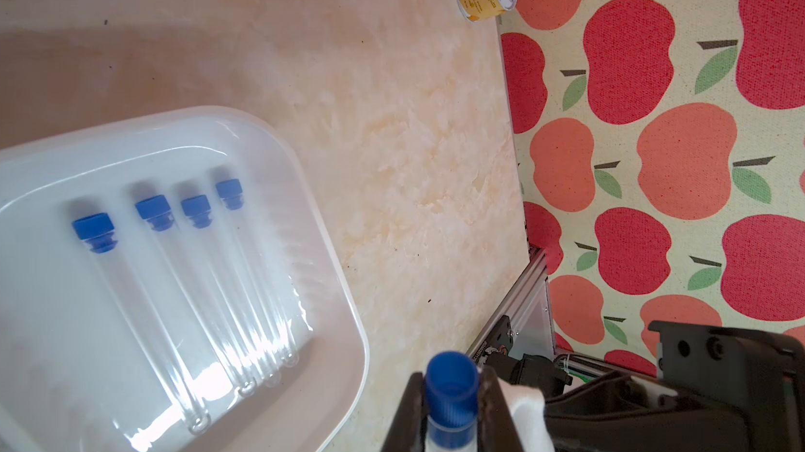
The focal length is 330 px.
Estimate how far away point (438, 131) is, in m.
0.452
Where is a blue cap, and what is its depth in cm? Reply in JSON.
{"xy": [451, 379], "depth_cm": 8.9}
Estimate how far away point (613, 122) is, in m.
0.589
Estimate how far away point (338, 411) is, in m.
0.271
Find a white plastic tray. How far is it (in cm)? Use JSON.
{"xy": [77, 402], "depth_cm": 19.3}
